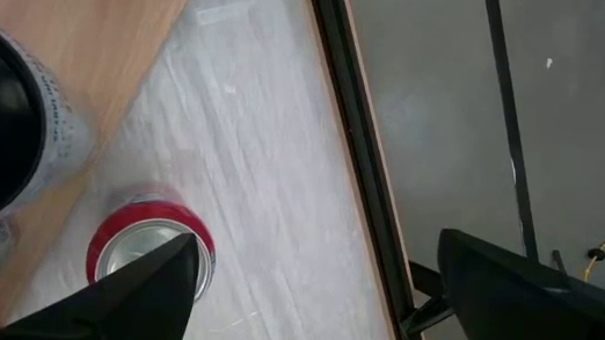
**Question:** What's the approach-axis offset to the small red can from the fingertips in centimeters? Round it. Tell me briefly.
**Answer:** 7 cm more.

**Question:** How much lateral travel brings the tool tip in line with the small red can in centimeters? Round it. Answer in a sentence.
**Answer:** My estimate is 8 cm left.

